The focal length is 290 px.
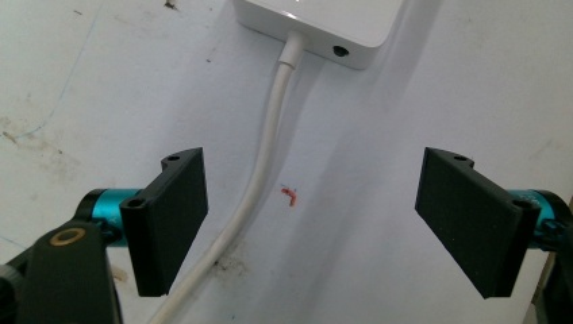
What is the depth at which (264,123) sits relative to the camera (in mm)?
164

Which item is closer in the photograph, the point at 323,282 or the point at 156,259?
the point at 156,259

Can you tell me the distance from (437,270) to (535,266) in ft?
0.179

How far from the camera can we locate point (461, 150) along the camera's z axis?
167mm

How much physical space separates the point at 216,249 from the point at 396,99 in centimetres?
13.4

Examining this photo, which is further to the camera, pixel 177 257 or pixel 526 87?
pixel 526 87

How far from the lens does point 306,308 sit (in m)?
0.166

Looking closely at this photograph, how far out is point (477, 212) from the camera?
0.255ft

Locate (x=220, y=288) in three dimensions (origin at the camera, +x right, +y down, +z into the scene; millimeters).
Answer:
(-38, 73, 169)

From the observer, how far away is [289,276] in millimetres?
167

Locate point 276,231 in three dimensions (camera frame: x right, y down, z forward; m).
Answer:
(-0.006, 0.040, 0.169)

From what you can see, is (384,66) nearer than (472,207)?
No

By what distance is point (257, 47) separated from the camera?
0.175 metres

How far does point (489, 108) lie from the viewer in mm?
168

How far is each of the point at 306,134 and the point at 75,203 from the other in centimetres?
14.4

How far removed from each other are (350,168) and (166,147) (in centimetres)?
10.9

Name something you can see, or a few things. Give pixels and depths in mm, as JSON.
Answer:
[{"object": "strip", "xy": [318, 26], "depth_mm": 144}]

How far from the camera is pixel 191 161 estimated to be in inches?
3.85
